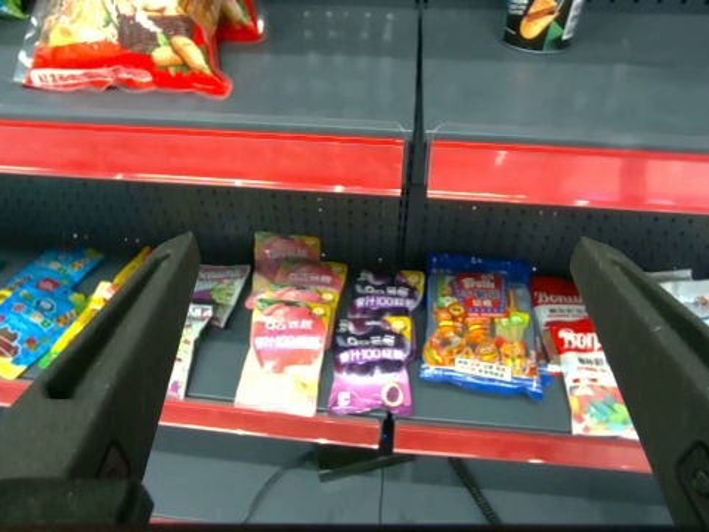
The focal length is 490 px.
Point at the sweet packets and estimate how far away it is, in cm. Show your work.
Location: (375, 348)
Edges: (336, 338), (415, 347)
Span in pixels = sqrt((415 - 336)^2 + (347 - 338)^2) = 80 px
Real span: about 11.3 cm
Distance from the camera = focal length * real span / span in pixels = 490 * 11.3 / 80 = 69.2 cm
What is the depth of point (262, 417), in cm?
64.1
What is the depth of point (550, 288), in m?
0.761
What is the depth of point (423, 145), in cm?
34.9
